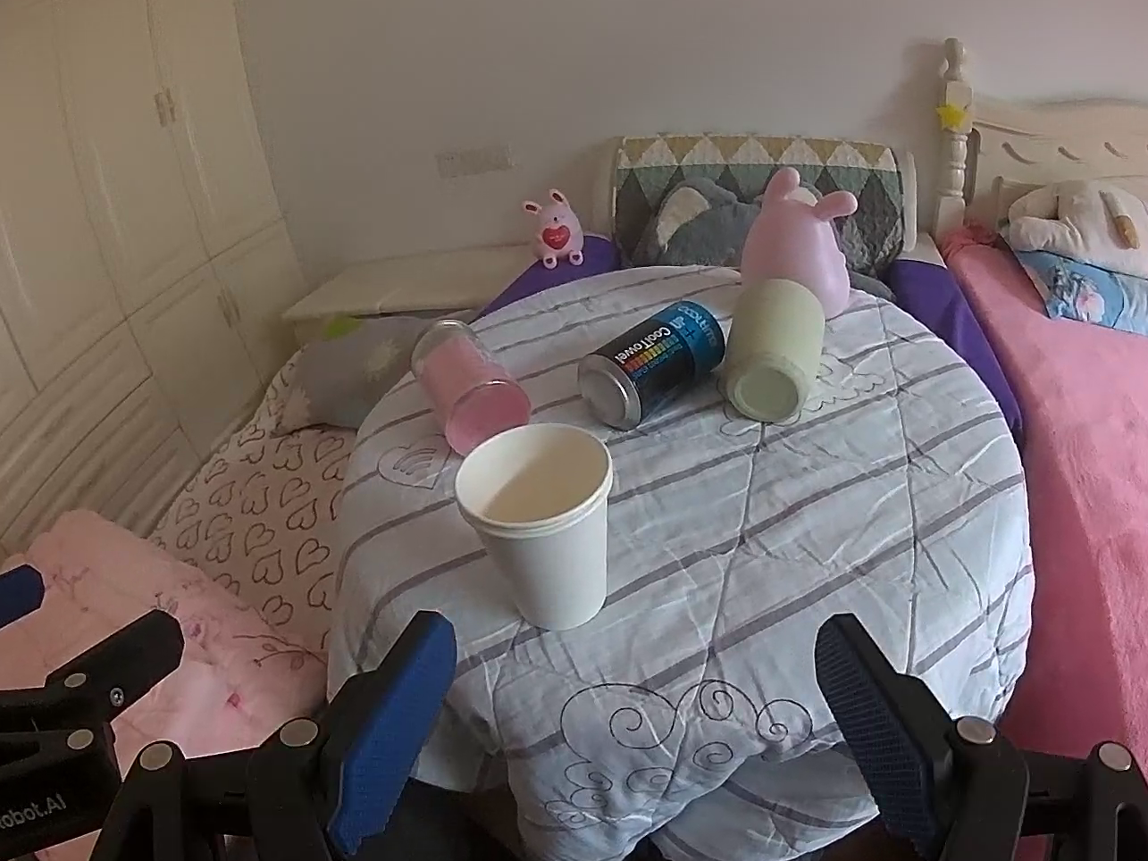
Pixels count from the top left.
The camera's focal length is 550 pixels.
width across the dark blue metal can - 59 mm
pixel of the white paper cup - 545,520
